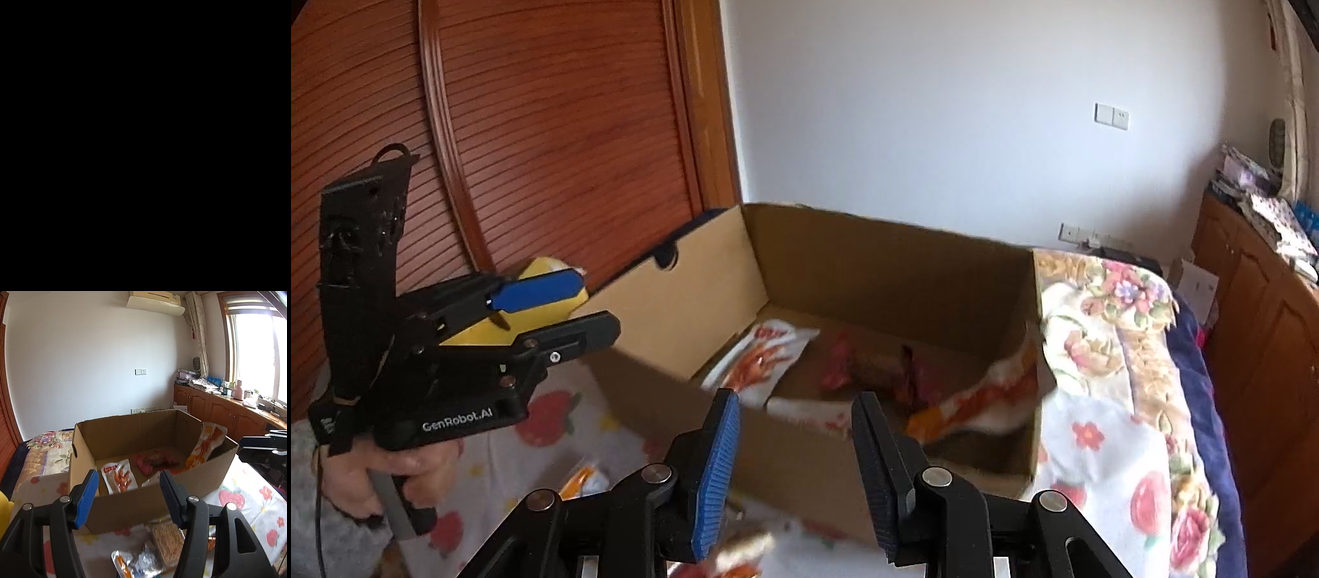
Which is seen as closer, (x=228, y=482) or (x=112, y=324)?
(x=228, y=482)

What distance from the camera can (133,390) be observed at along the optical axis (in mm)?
1895

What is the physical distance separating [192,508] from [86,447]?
1.037 feet

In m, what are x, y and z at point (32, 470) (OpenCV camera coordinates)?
(-0.606, 0.198, 0.542)

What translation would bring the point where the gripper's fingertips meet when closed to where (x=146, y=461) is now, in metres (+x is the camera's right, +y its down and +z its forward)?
(0.020, 0.031, 0.214)

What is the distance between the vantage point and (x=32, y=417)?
1.44 meters

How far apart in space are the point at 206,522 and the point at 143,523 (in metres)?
0.20

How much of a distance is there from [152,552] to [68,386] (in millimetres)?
1866

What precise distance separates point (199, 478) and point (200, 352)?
2046mm

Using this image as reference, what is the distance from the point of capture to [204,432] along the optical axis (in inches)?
12.02

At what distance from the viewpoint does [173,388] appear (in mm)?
2121

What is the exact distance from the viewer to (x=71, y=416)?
170.1cm

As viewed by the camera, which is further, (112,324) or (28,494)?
(112,324)

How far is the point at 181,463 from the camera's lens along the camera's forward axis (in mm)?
363

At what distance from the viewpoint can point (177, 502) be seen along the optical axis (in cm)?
7.5

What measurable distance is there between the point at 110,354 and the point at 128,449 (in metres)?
1.63

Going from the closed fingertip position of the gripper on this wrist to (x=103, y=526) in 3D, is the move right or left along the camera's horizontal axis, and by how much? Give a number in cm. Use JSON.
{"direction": "left", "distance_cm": 4.6}

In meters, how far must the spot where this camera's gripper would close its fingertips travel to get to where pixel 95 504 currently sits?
0.06

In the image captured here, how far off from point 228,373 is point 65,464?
206.0 cm

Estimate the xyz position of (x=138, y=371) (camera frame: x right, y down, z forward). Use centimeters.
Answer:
(-4.9, -89.4, 179.1)

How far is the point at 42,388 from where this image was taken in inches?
52.97

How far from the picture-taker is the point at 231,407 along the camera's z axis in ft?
4.00

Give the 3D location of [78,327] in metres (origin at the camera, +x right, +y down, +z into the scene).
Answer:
(-0.782, -1.377, 1.175)

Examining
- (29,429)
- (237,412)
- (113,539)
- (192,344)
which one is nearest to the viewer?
(113,539)

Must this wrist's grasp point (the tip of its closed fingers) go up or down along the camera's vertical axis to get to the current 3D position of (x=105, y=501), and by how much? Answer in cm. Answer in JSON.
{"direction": "down", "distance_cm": 3.8}

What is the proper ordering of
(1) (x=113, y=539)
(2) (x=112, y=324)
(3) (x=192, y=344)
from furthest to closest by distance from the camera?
(3) (x=192, y=344) > (2) (x=112, y=324) > (1) (x=113, y=539)

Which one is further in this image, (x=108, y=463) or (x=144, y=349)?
(x=144, y=349)
